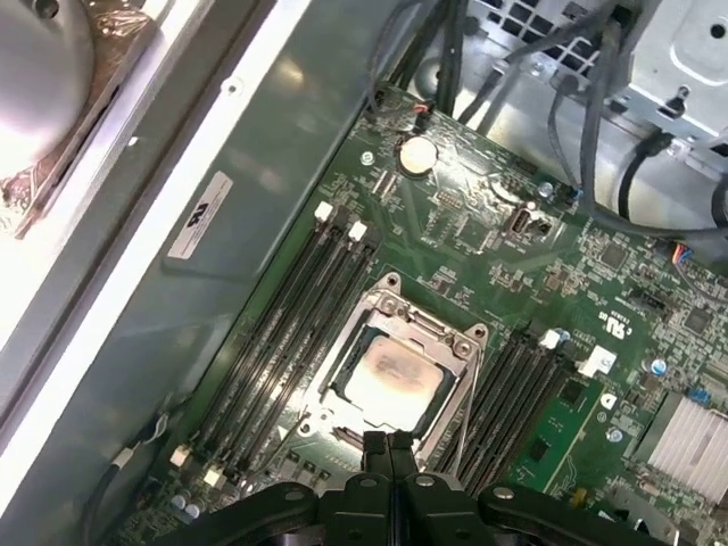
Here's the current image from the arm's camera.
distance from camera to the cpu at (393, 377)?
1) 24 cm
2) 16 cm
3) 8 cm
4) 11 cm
1)
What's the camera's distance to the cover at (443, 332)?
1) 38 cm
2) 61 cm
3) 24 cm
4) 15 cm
3)
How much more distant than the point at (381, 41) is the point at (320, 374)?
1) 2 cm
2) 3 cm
2)
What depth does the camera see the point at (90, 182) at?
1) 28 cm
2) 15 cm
1)
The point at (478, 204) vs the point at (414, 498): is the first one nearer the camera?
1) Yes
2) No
2)
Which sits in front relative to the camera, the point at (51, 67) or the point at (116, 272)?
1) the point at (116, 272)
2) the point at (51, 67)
1)
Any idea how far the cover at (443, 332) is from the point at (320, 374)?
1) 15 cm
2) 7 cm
2)
